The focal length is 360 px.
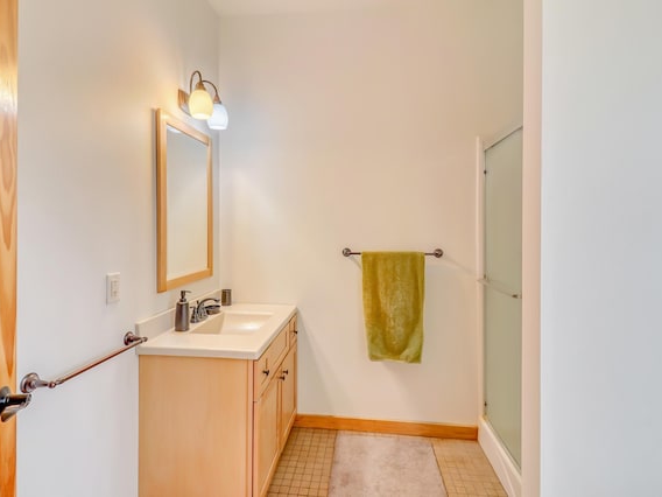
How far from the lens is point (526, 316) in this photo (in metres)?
1.25

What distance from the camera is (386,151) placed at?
2.32 m

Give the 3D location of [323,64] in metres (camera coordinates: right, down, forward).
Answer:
(-0.05, -1.19, 2.34)

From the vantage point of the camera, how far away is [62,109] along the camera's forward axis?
1.15 m

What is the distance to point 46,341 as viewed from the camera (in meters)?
1.10

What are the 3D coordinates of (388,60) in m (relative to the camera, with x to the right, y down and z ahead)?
(0.37, -1.20, 2.30)

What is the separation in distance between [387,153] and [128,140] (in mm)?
1475

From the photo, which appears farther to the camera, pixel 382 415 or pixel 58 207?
pixel 382 415

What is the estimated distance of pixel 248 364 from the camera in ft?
4.88

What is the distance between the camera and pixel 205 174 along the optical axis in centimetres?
218

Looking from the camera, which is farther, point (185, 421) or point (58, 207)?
point (185, 421)

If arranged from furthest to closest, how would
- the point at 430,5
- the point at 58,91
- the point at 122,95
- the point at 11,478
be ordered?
the point at 430,5, the point at 122,95, the point at 58,91, the point at 11,478

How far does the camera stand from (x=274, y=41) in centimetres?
236

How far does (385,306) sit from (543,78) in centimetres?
148

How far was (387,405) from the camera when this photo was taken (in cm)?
236

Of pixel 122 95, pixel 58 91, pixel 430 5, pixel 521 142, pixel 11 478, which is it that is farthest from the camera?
pixel 430 5

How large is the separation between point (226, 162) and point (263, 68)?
0.67m

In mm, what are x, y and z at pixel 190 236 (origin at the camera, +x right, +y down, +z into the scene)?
(-787, -68, 2001)

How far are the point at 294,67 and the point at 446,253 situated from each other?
1.57 meters

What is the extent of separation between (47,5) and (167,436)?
64.0 inches

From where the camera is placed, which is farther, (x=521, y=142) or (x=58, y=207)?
(x=521, y=142)

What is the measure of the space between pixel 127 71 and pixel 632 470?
2315 millimetres

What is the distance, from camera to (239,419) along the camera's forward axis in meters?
1.49
